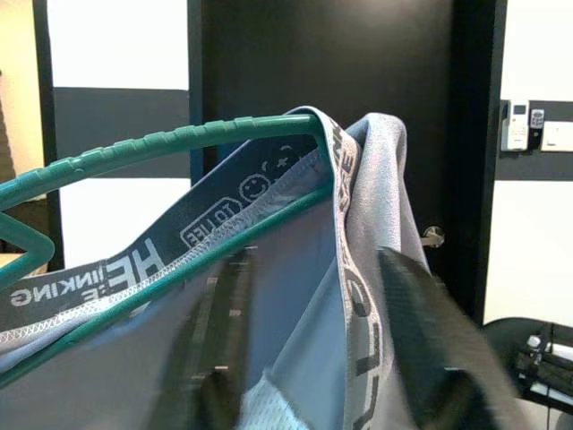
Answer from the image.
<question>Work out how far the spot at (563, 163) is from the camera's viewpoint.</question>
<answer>99.8 centimeters</answer>
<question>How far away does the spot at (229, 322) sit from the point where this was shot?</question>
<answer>7.7 centimeters</answer>
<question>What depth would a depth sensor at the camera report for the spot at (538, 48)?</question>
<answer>97.6 centimeters</answer>
